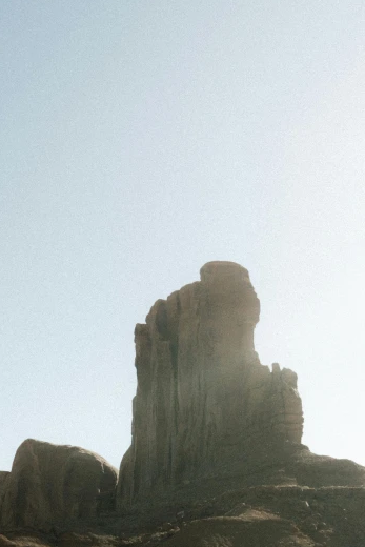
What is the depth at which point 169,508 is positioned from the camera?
70945 millimetres

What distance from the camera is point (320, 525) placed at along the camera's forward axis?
5681 centimetres

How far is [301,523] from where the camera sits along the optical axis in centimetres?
5679

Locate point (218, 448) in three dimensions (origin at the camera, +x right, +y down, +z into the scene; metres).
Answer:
(3.37, 16.48, 75.75)

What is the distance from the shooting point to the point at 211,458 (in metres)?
75.8

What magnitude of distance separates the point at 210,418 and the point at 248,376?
5.53 m

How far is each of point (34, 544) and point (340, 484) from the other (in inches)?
946

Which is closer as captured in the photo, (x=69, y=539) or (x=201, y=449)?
(x=69, y=539)

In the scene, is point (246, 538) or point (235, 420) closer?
point (246, 538)

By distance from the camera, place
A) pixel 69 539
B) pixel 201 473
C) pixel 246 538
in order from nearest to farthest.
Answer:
1. pixel 246 538
2. pixel 69 539
3. pixel 201 473

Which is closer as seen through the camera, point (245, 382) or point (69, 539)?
point (69, 539)

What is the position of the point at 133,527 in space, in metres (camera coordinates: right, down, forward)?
(-4.28, 22.19, 70.76)

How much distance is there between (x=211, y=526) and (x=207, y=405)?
2574 cm

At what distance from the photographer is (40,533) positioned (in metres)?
65.9

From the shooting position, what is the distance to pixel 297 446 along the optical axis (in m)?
69.6

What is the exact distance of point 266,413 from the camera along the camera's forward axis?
2871 inches

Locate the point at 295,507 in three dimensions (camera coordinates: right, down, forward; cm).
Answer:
(817, 1702, 5848)

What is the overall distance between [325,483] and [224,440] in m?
13.8

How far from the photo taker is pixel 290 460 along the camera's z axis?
6760 cm

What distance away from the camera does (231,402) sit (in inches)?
3065

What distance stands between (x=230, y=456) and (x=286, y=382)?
8.47 meters

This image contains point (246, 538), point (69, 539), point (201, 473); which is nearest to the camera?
point (246, 538)

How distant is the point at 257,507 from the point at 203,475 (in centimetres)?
1562
